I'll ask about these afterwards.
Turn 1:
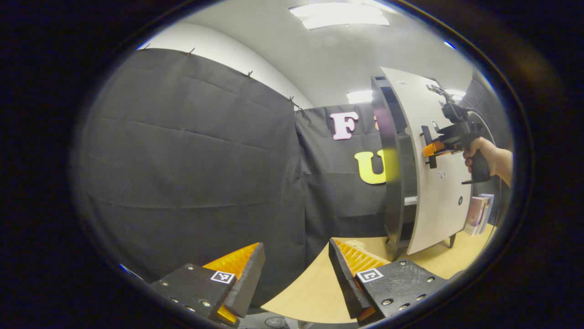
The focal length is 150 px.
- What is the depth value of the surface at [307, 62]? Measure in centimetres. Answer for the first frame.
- 195.8 cm
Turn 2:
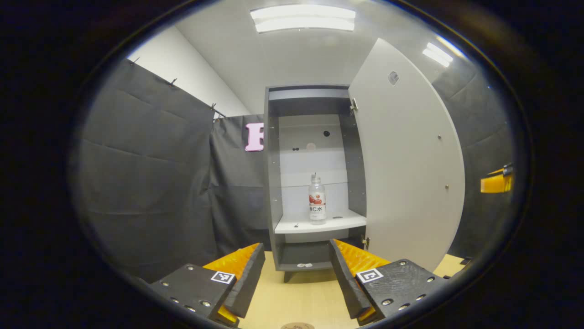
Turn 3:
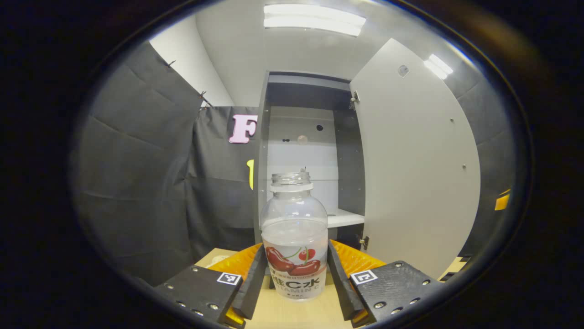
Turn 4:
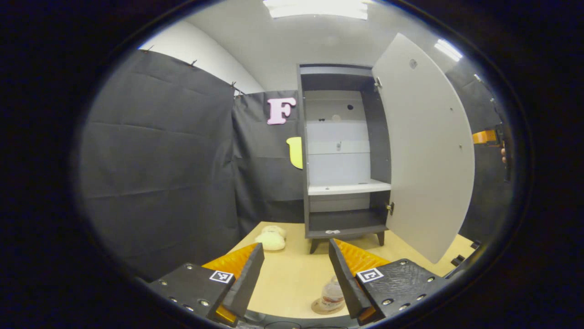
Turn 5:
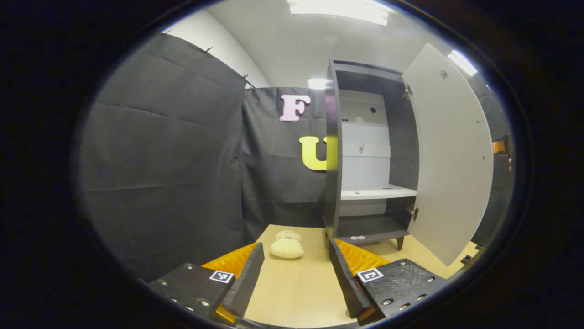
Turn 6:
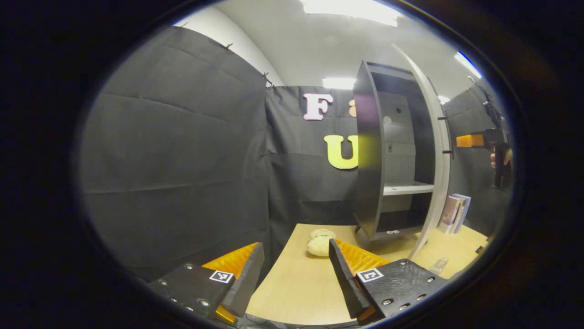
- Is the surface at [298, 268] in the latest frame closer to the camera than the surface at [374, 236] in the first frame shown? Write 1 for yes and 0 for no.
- 1
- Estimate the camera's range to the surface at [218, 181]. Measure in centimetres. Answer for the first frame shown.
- 71.2 cm
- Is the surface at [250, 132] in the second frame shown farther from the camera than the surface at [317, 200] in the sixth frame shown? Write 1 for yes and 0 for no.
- 1
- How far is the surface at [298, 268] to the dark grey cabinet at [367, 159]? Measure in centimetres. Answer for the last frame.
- 63.2 cm
